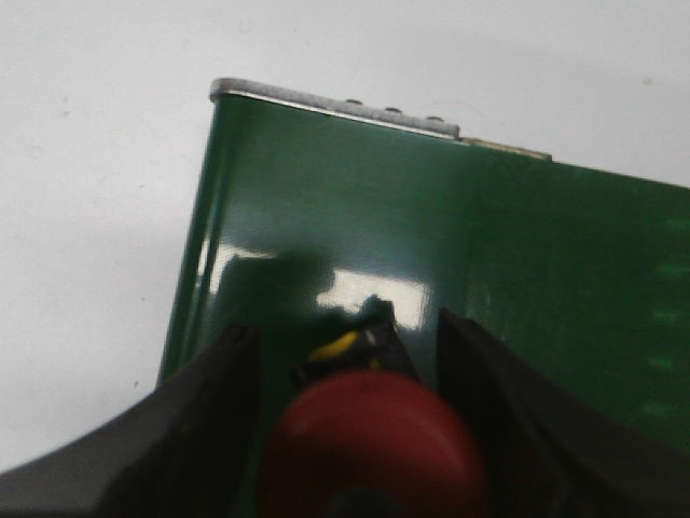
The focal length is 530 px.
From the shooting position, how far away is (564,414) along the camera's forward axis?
0.266 ft

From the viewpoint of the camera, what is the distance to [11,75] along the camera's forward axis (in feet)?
0.743

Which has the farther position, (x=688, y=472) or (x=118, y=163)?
(x=118, y=163)

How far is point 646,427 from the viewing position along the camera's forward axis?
0.172 metres

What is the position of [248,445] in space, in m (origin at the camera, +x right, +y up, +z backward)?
(-0.021, -0.044, -0.112)

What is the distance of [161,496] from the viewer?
2.75 inches

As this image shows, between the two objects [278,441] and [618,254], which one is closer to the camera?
[278,441]

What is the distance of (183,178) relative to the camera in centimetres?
23.0

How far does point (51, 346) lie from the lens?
0.721ft

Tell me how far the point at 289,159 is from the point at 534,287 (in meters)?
0.089

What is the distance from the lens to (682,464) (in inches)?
2.62

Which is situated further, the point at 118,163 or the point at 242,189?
the point at 118,163

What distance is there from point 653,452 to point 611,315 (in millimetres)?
115

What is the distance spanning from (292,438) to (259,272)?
7.6 cm

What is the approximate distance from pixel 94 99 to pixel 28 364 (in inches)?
4.47

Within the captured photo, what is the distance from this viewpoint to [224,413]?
9.6 cm

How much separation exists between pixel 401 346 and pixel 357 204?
0.046 m

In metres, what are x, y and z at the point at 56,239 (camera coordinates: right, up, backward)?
(-0.121, -0.002, -0.223)

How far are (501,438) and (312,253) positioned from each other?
9.0 centimetres

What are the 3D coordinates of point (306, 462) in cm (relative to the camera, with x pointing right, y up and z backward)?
(-0.7, -4.0, -9.3)

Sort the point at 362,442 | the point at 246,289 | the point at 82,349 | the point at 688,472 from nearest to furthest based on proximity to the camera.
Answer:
1. the point at 688,472
2. the point at 362,442
3. the point at 246,289
4. the point at 82,349

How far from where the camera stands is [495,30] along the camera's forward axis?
25.6cm

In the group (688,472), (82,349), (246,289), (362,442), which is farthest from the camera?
(82,349)
